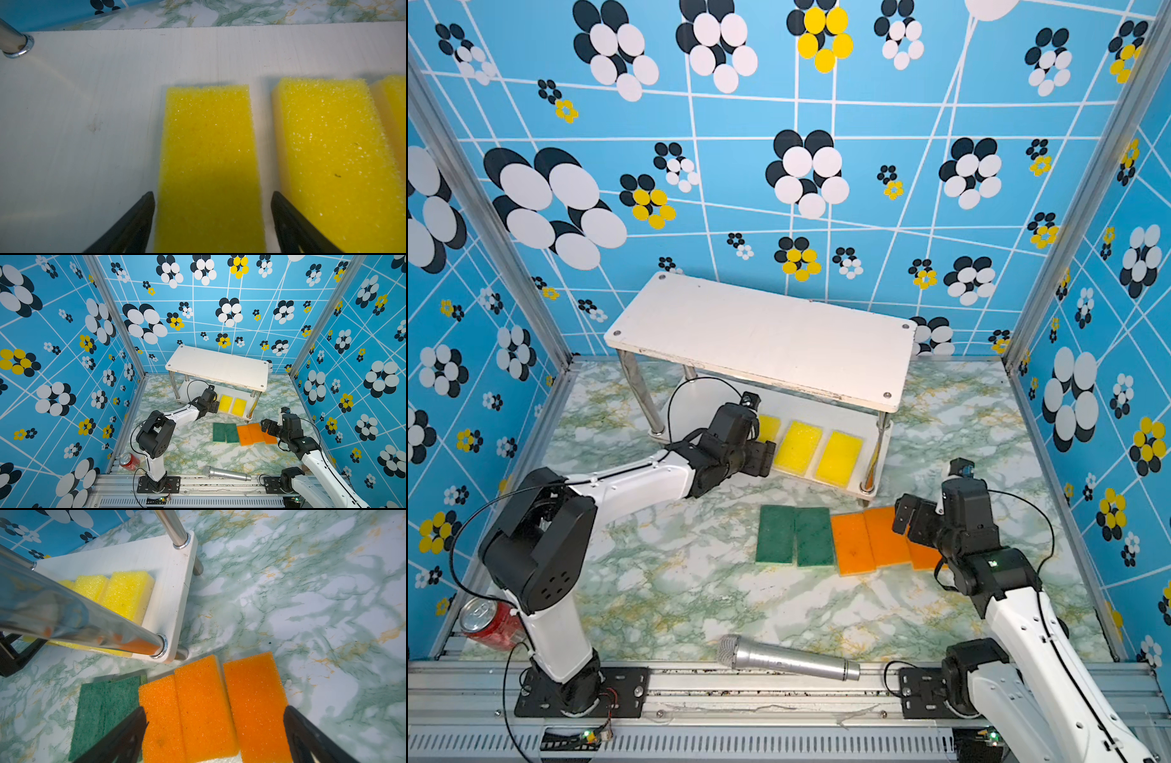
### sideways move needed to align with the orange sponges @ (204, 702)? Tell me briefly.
Maybe 0.011 metres left.

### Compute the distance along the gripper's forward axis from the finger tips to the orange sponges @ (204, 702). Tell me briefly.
Approx. 0.069 metres.

